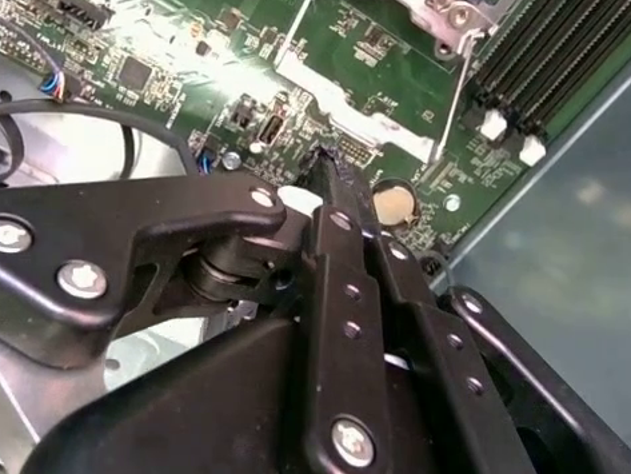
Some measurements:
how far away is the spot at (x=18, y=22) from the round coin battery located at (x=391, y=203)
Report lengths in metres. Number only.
0.171
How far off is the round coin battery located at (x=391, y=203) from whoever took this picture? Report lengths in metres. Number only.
0.238
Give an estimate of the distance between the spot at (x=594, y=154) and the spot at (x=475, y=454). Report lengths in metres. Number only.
0.167
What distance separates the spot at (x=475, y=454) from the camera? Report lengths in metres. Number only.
0.074
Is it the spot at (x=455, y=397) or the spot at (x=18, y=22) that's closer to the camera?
spot at (x=455, y=397)
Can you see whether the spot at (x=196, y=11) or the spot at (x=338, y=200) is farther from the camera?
spot at (x=196, y=11)
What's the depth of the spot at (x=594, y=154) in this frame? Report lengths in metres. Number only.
0.205
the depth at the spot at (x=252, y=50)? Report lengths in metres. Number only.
0.207
